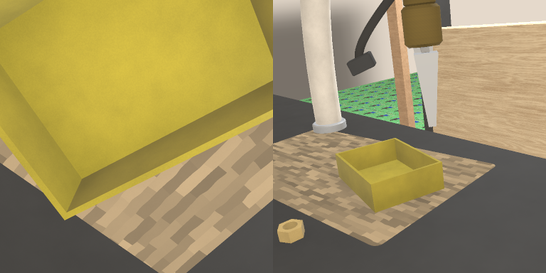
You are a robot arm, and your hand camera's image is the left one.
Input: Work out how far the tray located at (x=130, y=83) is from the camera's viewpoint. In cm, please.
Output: Estimated at 19 centimetres.
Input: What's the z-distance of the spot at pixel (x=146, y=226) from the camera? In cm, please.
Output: The spot at pixel (x=146, y=226) sits about 23 centimetres away.
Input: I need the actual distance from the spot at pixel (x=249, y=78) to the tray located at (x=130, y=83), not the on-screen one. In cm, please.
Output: Straight line: 8 centimetres.
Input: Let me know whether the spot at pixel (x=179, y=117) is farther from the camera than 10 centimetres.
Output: yes
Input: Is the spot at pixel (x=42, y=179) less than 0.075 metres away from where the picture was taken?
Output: no
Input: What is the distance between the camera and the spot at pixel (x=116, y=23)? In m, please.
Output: Roughly 0.18 metres.
